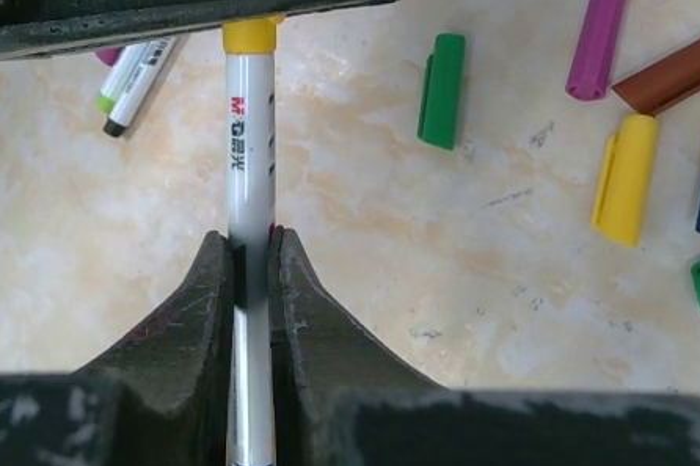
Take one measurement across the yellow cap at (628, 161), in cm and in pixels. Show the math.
Physical size: about 4.0 cm
Edges: (613, 239), (638, 115)
Apparent size = sqrt((638 - 613)^2 + (239 - 115)^2) = 126 px
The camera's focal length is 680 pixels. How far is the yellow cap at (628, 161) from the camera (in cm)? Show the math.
Distance from the camera = focal length * physical size / apparent size = 680 * 4.0 / 126 = 21.6 cm
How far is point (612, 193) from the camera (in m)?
0.216
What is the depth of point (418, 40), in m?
0.260
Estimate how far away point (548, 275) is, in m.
0.230
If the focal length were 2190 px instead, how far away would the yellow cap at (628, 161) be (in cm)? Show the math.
Distance from the camera = focal length * physical size / apparent size = 2190 * 4.0 / 126 = 69.5 cm
